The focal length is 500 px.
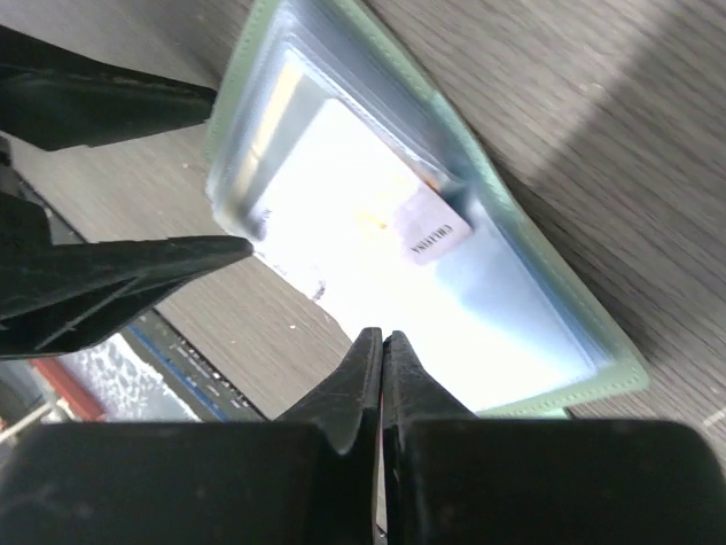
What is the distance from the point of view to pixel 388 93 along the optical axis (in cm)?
13.4

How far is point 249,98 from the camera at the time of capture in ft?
0.52

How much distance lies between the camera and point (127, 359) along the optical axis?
1.648ft

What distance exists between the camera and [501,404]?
0.17 meters

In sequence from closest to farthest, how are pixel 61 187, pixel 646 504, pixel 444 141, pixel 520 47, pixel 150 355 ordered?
pixel 646 504, pixel 520 47, pixel 444 141, pixel 61 187, pixel 150 355

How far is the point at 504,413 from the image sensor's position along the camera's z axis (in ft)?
0.59

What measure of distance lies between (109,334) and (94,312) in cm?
2.4

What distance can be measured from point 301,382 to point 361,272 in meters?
0.14

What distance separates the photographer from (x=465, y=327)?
162 mm

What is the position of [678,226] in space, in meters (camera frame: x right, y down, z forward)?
(0.076, -0.011, 0.114)

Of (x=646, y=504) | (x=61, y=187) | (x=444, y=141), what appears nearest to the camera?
(x=646, y=504)

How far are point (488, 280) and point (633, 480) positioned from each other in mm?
119

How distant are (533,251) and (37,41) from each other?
0.16 metres

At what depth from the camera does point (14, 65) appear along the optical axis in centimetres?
15.3

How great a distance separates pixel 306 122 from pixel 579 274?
89 mm

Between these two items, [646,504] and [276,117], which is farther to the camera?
[276,117]

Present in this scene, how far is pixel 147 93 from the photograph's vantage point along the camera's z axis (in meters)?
0.17

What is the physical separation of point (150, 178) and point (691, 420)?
265mm

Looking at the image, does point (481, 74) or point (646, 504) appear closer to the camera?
point (646, 504)

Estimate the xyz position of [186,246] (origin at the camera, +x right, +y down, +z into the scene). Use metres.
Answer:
(-0.059, -0.009, 0.169)

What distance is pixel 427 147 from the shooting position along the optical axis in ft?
0.44

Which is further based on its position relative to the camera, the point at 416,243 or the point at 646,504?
the point at 416,243

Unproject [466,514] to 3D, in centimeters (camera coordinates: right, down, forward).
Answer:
(0.6, 1.5, 3.0)
